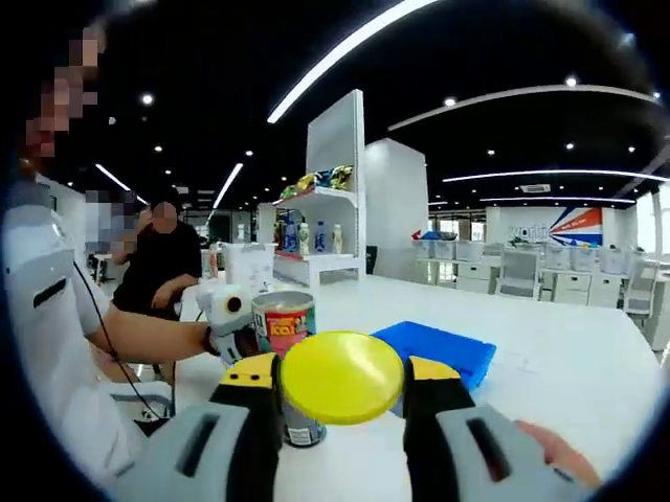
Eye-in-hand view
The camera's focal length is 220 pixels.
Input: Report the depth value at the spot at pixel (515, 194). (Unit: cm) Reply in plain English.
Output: The spot at pixel (515, 194) sits 498.6cm from the camera.
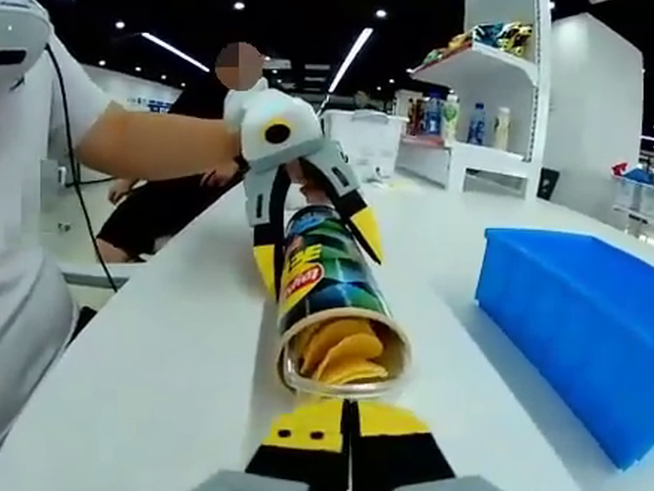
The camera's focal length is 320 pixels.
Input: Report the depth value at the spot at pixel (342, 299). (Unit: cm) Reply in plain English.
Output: The spot at pixel (342, 299) sits 15.0cm from the camera.
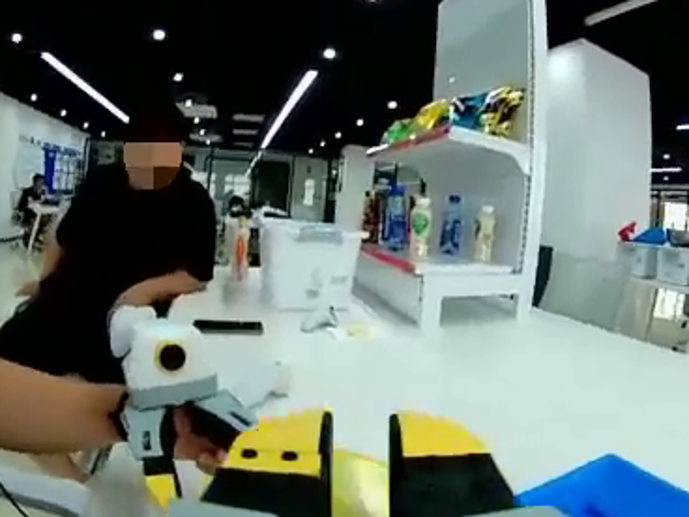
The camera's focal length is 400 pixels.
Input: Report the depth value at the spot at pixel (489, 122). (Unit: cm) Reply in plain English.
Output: The spot at pixel (489, 122) sits 106.8cm from the camera.
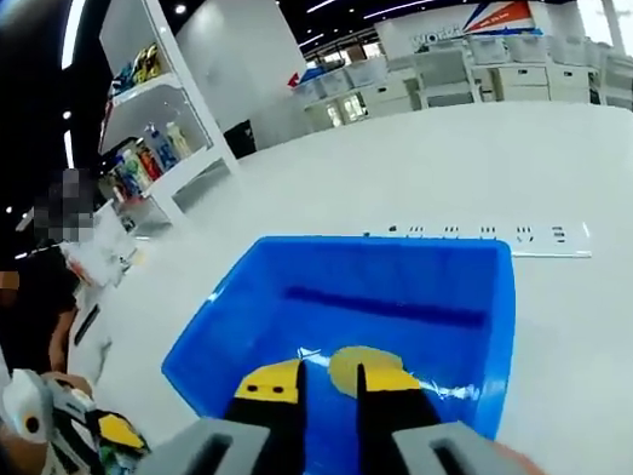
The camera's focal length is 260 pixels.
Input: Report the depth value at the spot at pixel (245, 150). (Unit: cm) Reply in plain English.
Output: The spot at pixel (245, 150) sits 229.7cm from the camera.
